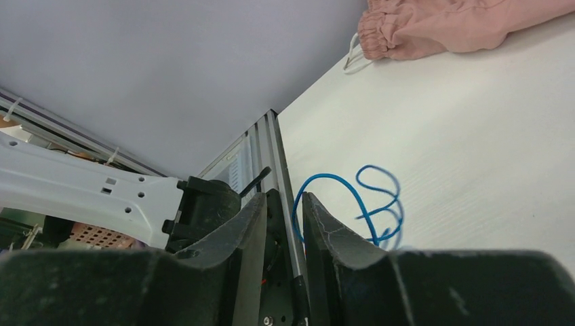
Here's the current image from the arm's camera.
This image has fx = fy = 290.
<question>How far off is point (284, 111) from whoever took this picture (mm)?</question>
<answer>562 mm</answer>
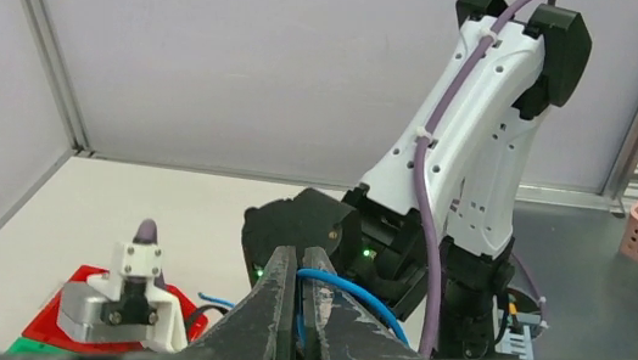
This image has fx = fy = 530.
<question>How far off is point (74, 123) from whoever took this picture (mm)?</question>
<answer>1044 mm</answer>
